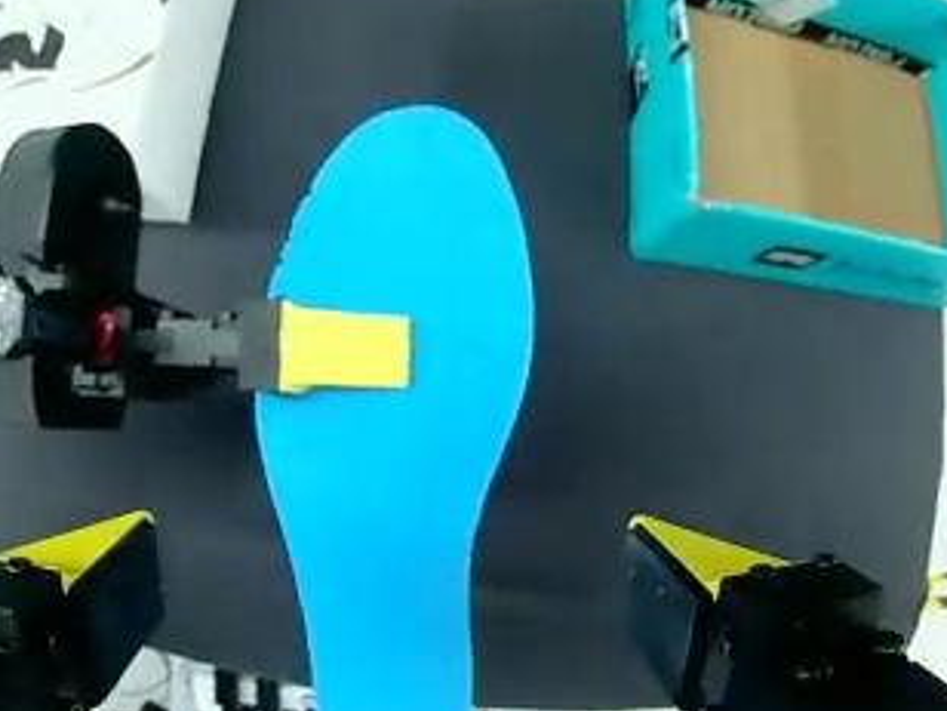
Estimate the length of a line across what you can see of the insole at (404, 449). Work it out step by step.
True span ≈ 7.7 cm
Endpoints: (258, 431), (496, 461)
Span in the image = √((496 - 258)² + (461 - 431)²) = 240 px
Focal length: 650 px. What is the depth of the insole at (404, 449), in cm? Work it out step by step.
Distance = focal length × true span / span in the image = 650 × 7.7 / 240 = 20.9 cm
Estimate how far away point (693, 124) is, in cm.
40.7
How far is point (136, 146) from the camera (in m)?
0.450
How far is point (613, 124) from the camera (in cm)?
57.6
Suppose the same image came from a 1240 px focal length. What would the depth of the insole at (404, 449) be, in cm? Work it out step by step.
Distance = focal length × true span / span in the image = 1240 × 7.7 / 240 = 39.8 cm
